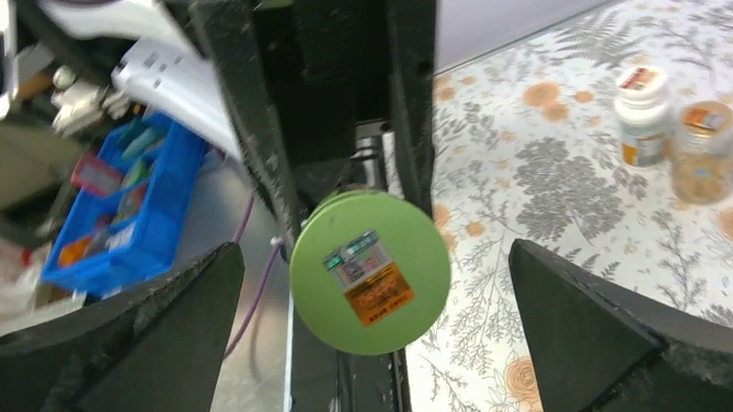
The white bottle @ (x=642, y=100) closer than 70 cm to the fingertips? Return a boolean.
True
